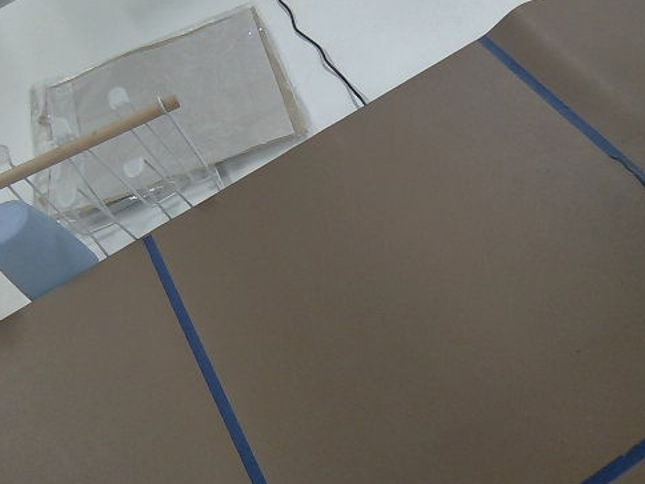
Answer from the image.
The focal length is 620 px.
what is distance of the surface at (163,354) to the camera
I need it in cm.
55.5
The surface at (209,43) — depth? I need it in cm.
89.1
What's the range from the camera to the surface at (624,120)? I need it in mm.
556
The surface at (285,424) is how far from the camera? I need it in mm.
496
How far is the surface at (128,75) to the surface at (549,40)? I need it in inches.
22.7
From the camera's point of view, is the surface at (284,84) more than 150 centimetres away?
nope
